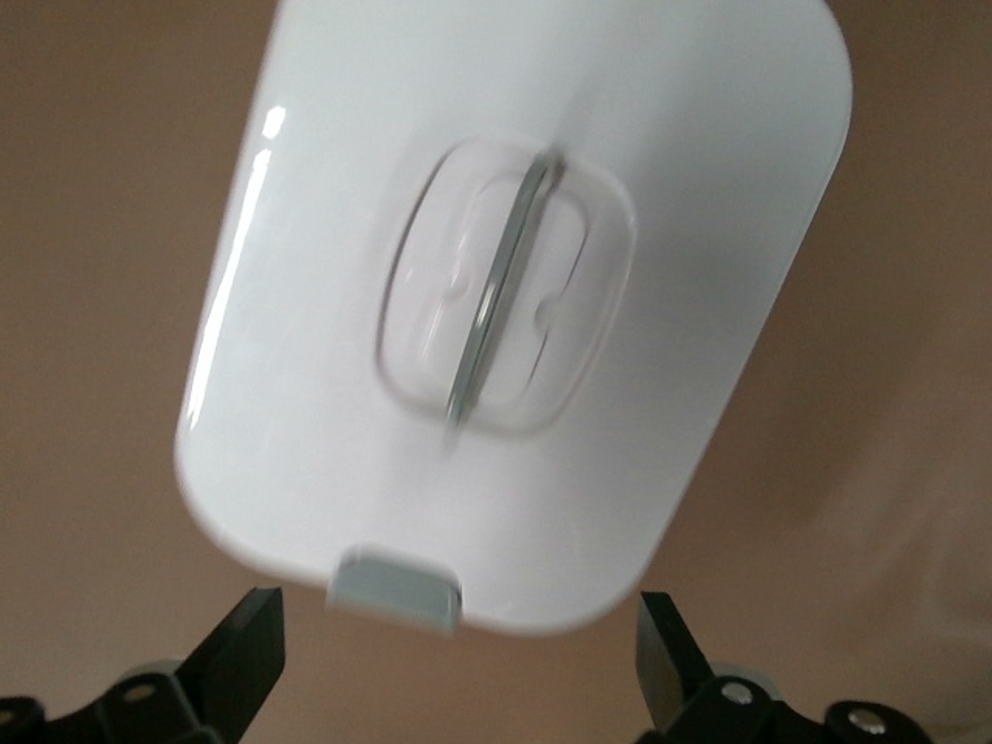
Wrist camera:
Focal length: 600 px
Q1. how far do the fingers have to go forward to get to the lid
Report lengths in metres. Return JSON.
A1. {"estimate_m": 0.122}

Q2. For a straight-on approach to the lid, what lateral and vertical repositioning does the gripper need first, in metres? Return JSON. Use signs: + is right and up.
A2. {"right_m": 0.015, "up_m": 0.090}

